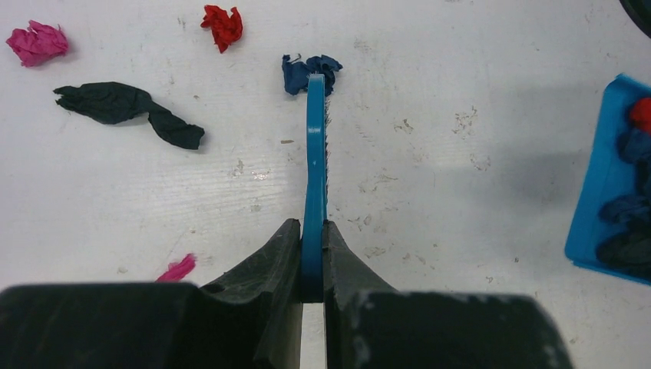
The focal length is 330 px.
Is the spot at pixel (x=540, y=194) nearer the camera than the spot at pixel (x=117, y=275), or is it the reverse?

The spot at pixel (x=117, y=275) is in front.

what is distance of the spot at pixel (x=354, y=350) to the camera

It's roughly 0.030 m from the lens.

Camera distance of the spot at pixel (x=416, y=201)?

Close to 0.345 m.

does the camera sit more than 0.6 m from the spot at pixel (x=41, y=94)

nope

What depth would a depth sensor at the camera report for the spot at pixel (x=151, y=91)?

The depth is 0.317 m.

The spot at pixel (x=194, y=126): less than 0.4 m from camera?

yep

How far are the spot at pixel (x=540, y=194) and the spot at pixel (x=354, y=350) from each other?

0.410 m

